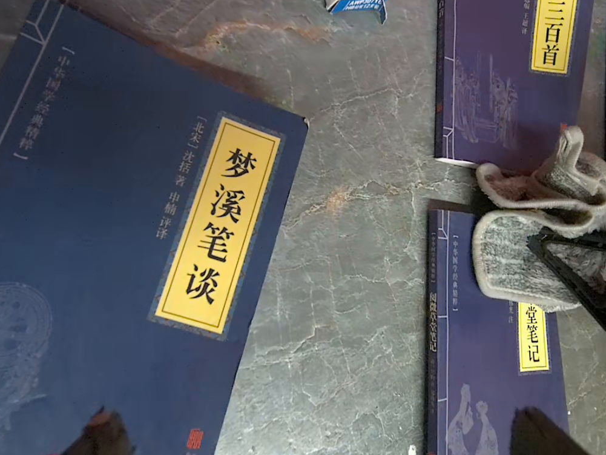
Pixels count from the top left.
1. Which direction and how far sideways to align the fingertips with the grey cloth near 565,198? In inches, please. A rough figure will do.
7in to the right
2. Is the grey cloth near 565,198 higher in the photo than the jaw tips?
yes
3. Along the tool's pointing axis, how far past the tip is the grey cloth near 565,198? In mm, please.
184mm
